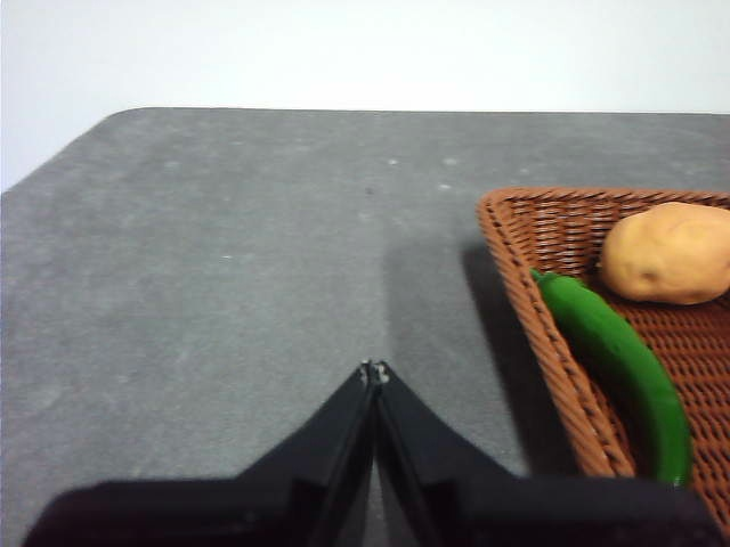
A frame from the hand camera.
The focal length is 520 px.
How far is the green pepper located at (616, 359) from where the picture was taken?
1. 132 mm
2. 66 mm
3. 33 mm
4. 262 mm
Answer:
4
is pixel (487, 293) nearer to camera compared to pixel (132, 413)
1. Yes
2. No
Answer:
2
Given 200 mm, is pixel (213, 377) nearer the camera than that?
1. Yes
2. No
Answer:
2
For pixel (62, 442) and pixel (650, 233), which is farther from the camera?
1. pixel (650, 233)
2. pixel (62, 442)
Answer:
1
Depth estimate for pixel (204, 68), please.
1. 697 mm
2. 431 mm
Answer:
1
